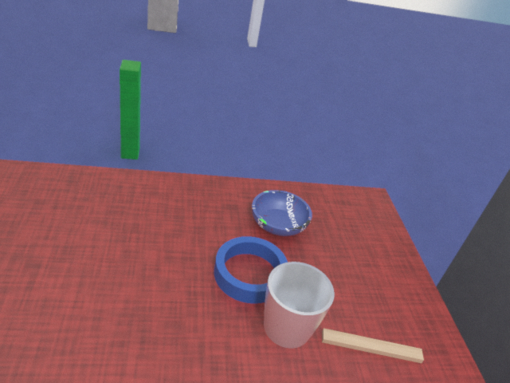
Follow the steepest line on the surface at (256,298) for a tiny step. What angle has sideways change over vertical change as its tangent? 0°
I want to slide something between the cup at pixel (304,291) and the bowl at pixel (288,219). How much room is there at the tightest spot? 11.3 cm
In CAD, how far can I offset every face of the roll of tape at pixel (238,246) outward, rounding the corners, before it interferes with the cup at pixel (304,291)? 1.0 cm
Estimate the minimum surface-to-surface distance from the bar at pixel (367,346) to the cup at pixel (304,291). 1.3 cm
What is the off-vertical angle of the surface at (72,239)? 90°
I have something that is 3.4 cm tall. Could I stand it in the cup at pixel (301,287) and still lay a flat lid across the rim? yes
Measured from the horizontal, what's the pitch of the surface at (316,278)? 86°
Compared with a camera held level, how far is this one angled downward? 37°
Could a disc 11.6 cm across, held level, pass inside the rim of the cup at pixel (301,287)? no
